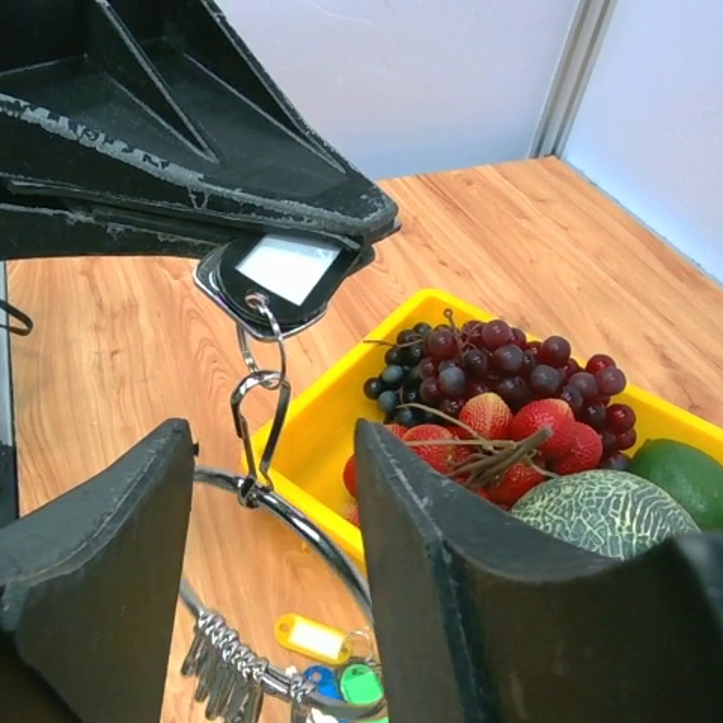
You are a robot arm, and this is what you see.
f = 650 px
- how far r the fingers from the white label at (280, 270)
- 4.1 cm
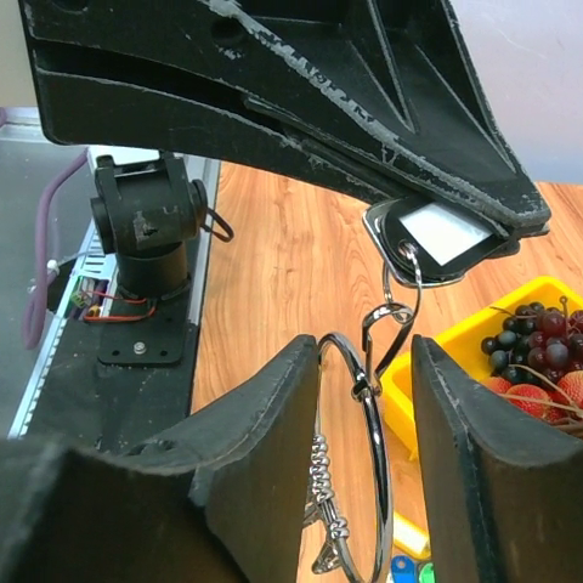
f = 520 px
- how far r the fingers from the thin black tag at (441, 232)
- 4.8 cm
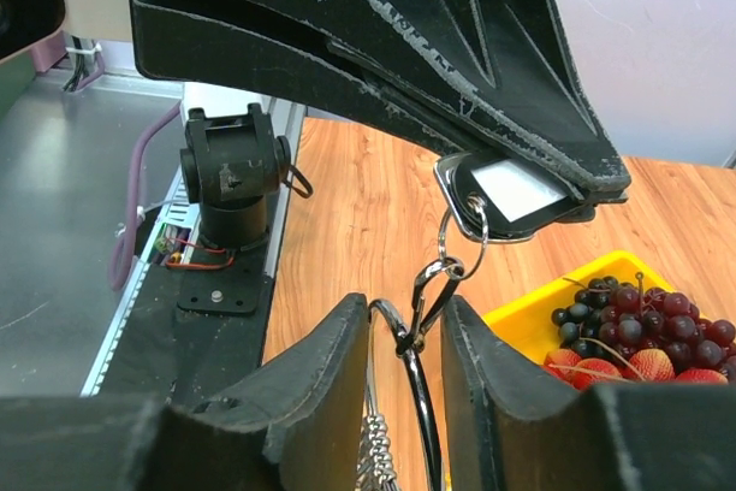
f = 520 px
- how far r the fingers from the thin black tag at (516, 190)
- 5.5 cm
